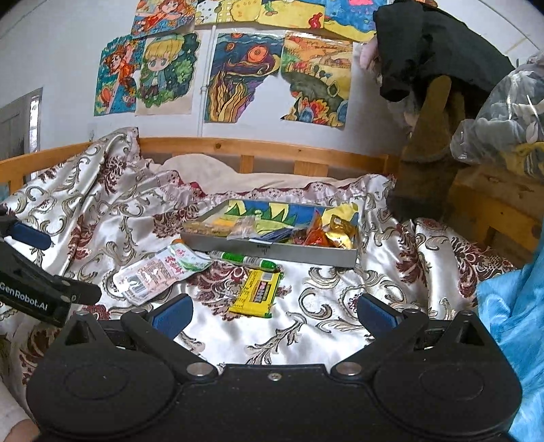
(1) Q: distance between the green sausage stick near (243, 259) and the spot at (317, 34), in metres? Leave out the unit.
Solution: 0.863
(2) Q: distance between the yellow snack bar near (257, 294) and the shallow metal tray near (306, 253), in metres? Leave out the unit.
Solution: 0.121
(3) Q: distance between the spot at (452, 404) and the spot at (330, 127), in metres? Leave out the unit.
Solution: 0.942
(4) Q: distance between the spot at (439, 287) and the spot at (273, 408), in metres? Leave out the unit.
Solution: 0.362
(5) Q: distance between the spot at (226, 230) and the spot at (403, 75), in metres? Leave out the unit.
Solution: 0.537
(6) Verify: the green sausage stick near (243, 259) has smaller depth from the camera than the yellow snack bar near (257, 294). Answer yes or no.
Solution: No
